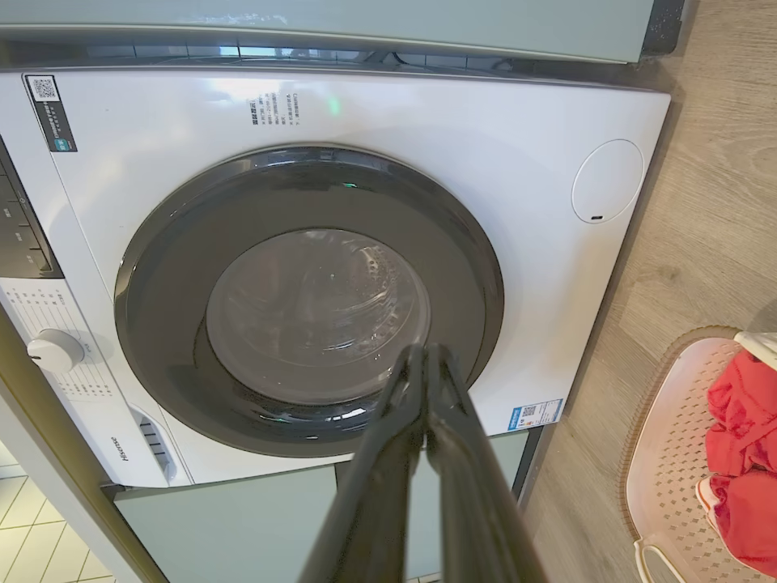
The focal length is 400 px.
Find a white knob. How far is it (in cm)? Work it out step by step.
Pixel: (54, 349)
Edges: (40, 333), (71, 368)
Size in pixels = √((71 - 40)² + (368 - 333)²) = 47 px
Actual size ≈ 5.5 cm
Depth = focal length · actual size / size in pixels = 400 · 5.5 / 47 = 46.8 cm
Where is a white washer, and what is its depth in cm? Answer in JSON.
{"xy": [256, 223], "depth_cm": 44.5}
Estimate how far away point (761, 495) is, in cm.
38.6
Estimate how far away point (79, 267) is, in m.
0.45
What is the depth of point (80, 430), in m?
0.56
